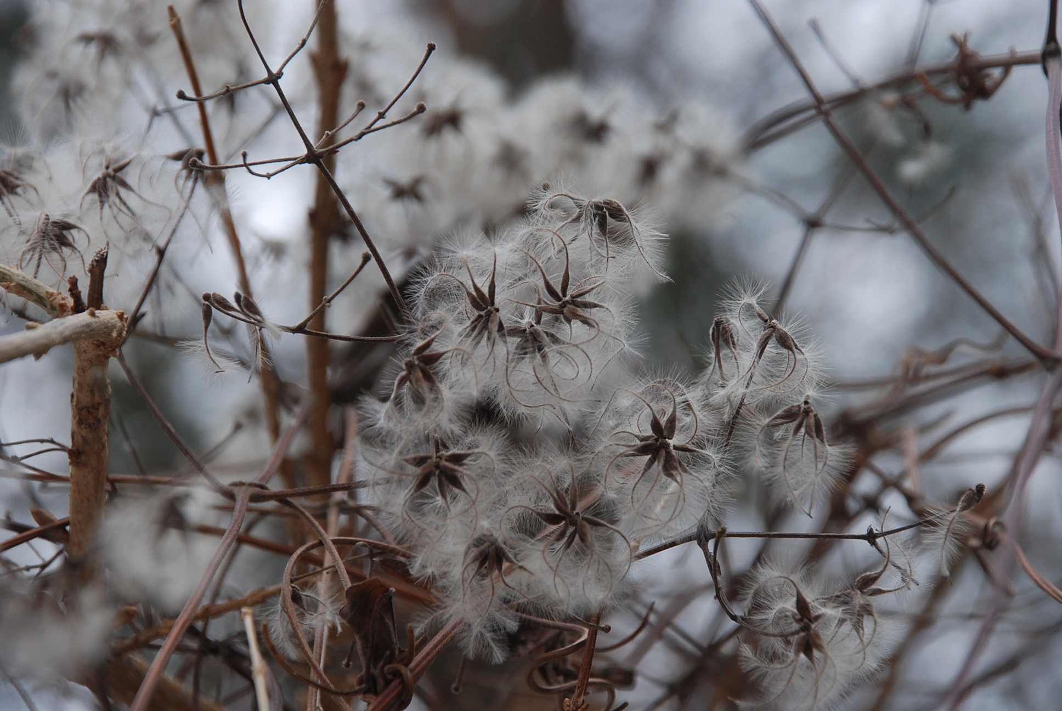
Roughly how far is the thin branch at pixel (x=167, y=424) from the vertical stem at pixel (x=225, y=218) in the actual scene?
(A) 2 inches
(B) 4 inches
(B)
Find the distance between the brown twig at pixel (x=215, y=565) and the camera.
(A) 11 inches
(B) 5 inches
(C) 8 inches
(C)
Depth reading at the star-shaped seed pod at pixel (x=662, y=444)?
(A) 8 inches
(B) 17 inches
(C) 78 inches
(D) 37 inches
(A)
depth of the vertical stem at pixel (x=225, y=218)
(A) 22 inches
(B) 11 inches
(B)
